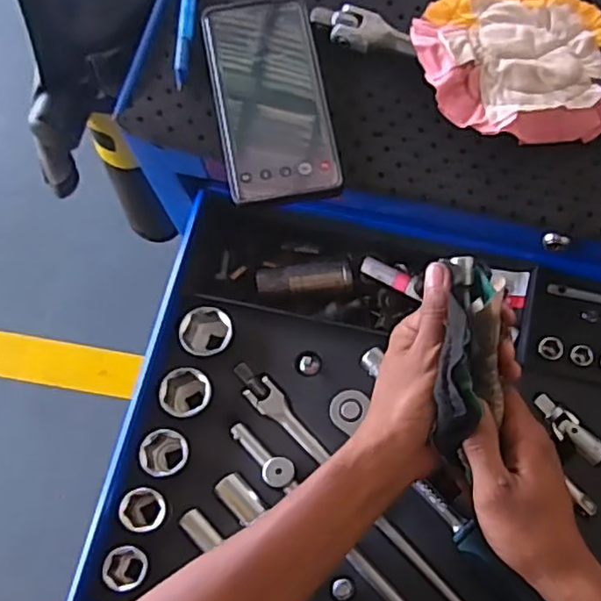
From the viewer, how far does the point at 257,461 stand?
473 mm

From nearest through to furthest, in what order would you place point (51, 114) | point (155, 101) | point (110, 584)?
point (110, 584)
point (155, 101)
point (51, 114)

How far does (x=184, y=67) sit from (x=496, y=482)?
14.83 inches

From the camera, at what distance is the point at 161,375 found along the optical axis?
50.2cm

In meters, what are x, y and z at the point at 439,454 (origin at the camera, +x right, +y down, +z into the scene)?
(0.094, 0.104, 0.403)

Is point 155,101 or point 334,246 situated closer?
point 155,101

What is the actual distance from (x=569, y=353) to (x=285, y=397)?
0.23m

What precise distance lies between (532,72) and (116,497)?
1.400 ft

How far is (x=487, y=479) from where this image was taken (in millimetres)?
370

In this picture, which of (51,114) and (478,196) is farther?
(51,114)

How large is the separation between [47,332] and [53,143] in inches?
44.95

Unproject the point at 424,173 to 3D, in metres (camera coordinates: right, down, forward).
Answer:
(0.094, -0.089, 0.474)

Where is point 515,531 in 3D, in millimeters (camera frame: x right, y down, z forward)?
(135, 145, 358)

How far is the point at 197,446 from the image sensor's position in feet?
1.58

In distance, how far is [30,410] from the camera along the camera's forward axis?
4.800 feet

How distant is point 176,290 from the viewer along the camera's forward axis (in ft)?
1.75

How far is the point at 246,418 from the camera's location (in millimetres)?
492

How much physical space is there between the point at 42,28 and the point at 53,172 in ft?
0.39

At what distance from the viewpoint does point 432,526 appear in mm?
439

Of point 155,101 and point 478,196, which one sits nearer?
point 478,196

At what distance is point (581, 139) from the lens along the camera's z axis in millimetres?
457

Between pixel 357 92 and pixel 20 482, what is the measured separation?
1218mm

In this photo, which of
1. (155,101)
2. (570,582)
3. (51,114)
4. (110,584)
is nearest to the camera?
(570,582)
